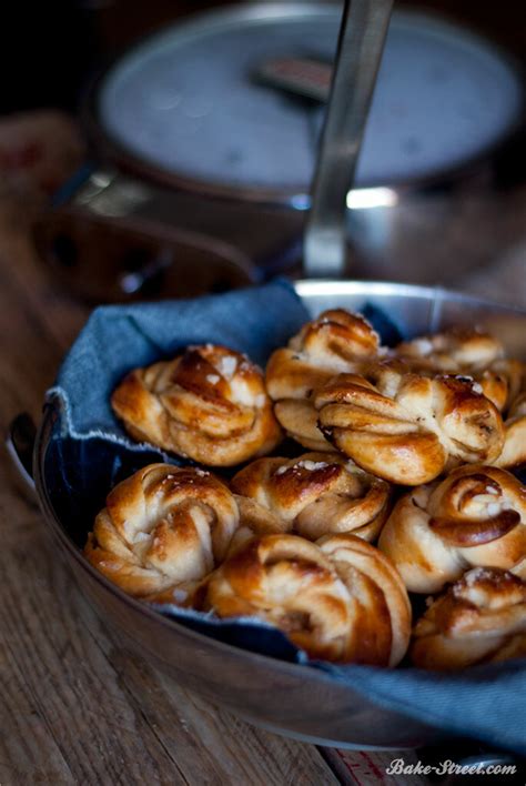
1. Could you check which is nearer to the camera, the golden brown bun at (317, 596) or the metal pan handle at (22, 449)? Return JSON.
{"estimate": "golden brown bun"}
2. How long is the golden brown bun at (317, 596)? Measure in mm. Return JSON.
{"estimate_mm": 84}
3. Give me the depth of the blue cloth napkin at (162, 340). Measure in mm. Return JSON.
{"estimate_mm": 750}
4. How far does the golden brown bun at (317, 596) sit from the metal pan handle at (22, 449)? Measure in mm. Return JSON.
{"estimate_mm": 192}
